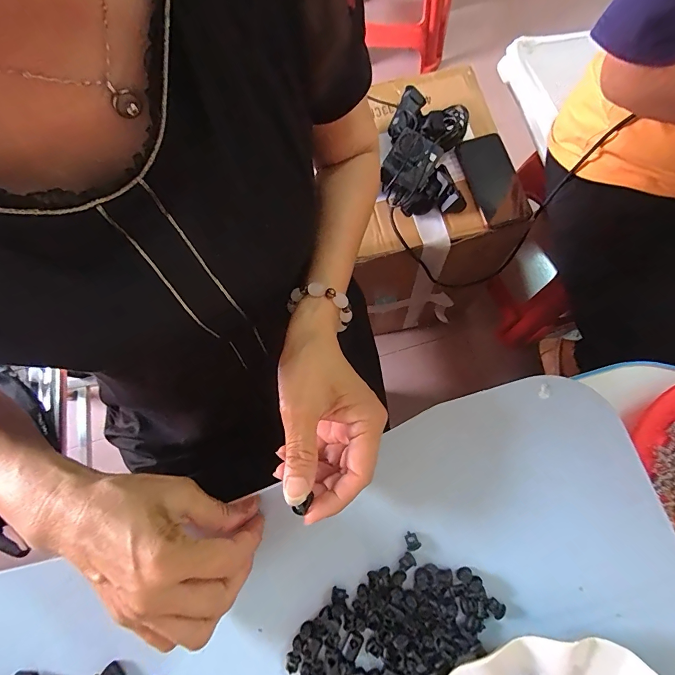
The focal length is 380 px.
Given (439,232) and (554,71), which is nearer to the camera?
(439,232)

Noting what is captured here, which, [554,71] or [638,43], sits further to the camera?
[554,71]

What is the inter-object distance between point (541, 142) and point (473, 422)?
1.879ft

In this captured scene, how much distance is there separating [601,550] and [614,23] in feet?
1.483

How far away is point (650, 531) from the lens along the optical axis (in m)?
0.254

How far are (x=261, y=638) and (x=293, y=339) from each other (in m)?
0.212

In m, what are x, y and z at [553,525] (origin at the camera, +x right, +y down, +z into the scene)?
(0.151, 0.131, 0.265)

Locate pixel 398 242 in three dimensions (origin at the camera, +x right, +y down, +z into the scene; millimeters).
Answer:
(97, -150, 598)

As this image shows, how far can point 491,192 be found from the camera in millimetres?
857

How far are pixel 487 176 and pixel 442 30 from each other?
612mm

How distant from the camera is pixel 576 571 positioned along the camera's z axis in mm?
256

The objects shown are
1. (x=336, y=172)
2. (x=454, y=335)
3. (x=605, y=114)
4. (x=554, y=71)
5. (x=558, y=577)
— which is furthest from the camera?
(x=454, y=335)

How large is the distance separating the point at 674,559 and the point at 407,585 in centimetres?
17.5

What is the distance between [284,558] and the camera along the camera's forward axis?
283 millimetres

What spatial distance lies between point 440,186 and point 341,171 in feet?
1.015

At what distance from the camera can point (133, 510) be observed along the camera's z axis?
23.3 centimetres

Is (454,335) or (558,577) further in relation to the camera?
(454,335)

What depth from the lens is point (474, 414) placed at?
0.286 meters

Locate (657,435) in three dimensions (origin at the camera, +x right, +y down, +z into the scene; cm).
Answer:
(27.6, 8.5, 32.8)

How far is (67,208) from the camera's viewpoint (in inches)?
6.69

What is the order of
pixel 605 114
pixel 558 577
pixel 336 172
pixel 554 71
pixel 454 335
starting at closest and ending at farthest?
1. pixel 558 577
2. pixel 336 172
3. pixel 605 114
4. pixel 554 71
5. pixel 454 335

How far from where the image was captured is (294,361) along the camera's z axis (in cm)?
26.2

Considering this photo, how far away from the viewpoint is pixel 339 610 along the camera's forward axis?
263 millimetres
